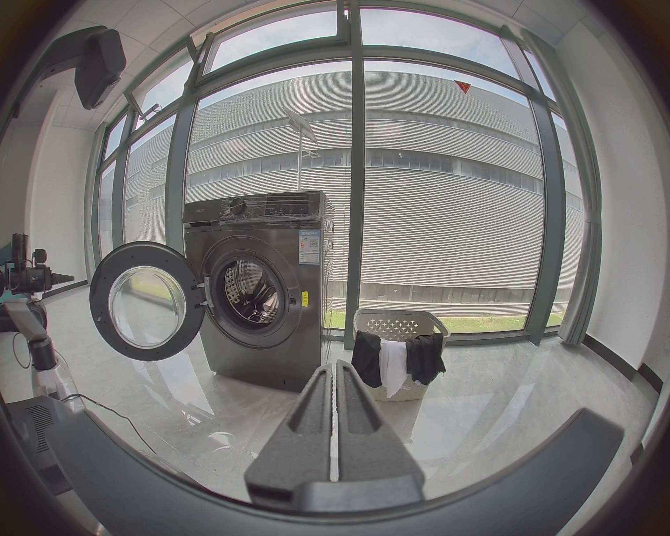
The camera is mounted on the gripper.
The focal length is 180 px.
Camera distance of pixel (x=228, y=416)? No need to be exact.
Answer: 536 mm
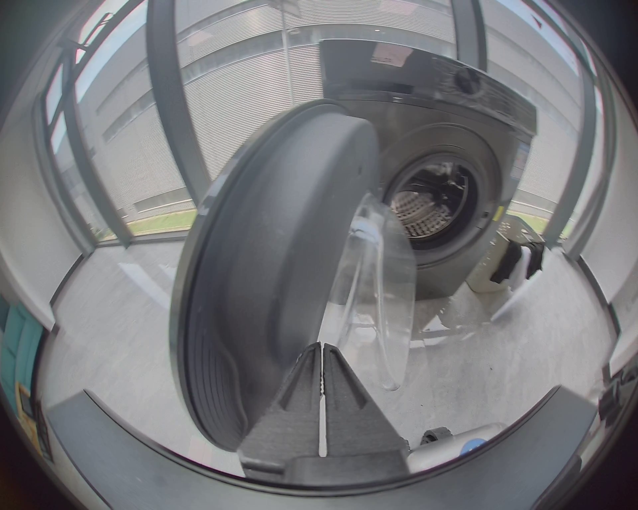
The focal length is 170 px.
Camera distance of pixel (x=470, y=194)? No need to be exact.
Answer: 387 mm
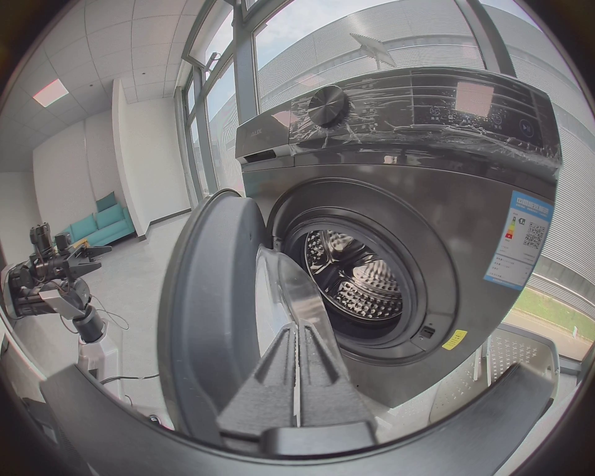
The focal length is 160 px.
Camera distance of pixel (x=358, y=318)? No need to be exact.
Answer: 401 mm
